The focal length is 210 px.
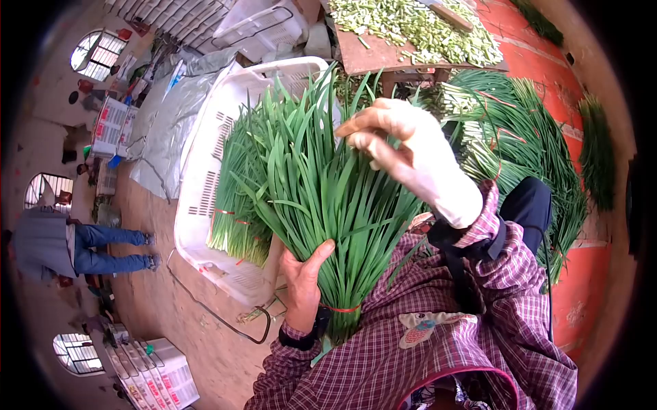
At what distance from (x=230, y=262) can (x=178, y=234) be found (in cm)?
22.8

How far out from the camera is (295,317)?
0.293 m

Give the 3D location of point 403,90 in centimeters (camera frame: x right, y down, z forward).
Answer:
(32.0, -46.3, 69.7)

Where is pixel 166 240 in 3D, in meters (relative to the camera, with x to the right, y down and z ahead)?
(-1.217, 0.261, 1.284)

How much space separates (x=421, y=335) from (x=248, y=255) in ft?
2.060

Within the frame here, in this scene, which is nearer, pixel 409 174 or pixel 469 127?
pixel 409 174

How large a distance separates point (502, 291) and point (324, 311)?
0.301m

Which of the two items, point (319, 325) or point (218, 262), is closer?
point (319, 325)

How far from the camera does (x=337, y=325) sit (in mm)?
359

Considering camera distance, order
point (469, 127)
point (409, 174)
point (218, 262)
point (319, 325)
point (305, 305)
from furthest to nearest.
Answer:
point (218, 262)
point (469, 127)
point (319, 325)
point (305, 305)
point (409, 174)

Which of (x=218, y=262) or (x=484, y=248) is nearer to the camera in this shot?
(x=484, y=248)

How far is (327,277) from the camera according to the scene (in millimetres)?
322

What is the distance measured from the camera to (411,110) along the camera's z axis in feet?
0.573

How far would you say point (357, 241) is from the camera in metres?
0.310

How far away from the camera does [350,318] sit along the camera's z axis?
355 mm

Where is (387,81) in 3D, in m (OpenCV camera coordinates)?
(0.209, -0.405, 0.562)

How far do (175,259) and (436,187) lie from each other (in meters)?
1.556

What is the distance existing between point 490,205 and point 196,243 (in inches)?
33.83

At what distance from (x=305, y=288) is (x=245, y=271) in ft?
1.383

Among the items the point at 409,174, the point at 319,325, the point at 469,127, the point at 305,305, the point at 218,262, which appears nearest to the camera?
the point at 409,174

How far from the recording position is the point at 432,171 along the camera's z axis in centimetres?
16.0

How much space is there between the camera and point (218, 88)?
24.45 inches

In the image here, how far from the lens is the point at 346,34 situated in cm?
38.9
